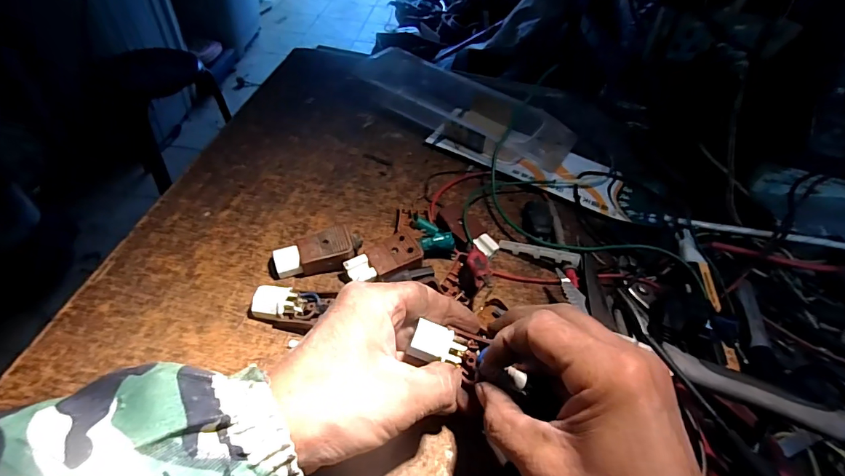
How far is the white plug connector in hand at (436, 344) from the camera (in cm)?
25.5
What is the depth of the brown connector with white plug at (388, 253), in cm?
33.4
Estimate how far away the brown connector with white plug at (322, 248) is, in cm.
33.1
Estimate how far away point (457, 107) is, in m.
0.451
